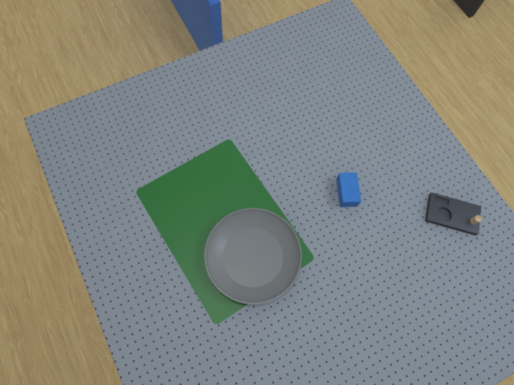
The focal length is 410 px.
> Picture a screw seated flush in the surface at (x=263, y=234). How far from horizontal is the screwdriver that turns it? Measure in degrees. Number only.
90
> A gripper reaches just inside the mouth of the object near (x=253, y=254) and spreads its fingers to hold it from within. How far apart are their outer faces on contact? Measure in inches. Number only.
7.8
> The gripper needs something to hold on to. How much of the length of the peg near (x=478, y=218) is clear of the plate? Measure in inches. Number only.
0.8
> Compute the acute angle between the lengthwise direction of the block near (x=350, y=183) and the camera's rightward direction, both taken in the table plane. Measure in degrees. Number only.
87
